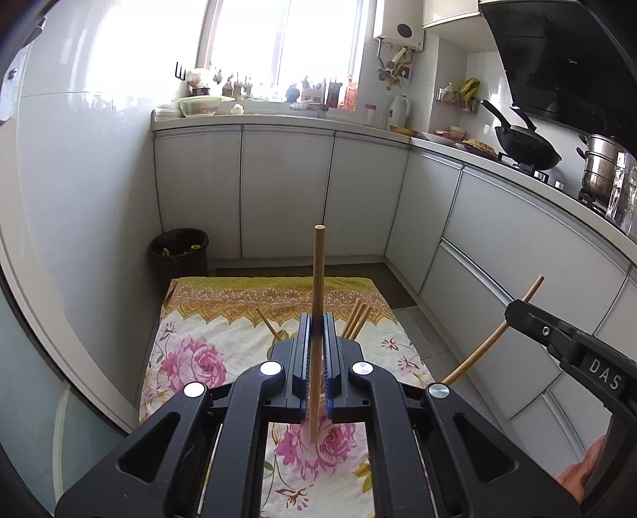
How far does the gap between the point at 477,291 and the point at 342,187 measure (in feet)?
2.469

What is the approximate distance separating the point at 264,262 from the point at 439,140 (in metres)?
1.186

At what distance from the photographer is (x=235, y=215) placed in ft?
3.517

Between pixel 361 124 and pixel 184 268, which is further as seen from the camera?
pixel 361 124

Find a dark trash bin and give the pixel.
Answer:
[180,250]

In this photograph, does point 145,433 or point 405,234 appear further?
point 405,234

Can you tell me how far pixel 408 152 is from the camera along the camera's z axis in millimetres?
1102

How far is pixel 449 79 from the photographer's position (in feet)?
3.563

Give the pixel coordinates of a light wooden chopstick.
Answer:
(319, 263)

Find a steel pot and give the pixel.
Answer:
(600, 168)

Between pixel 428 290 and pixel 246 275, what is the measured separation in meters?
0.887

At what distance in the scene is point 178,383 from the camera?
0.386 m

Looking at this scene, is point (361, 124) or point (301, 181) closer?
point (301, 181)

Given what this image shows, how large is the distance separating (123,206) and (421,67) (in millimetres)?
1844

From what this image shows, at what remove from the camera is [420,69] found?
3.896ft

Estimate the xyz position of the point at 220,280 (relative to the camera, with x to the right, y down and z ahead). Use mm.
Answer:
(-283, 57, 669)

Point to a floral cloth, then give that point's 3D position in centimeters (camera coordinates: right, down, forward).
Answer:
(206, 342), at (-24.7, 18.1, 48.2)

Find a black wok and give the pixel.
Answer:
(525, 149)

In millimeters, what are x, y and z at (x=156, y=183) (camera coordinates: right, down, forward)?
(-723, -346, 881)

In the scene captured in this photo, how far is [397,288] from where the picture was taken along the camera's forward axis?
50.97 inches

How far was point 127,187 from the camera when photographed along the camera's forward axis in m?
0.627

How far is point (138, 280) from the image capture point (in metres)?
0.737
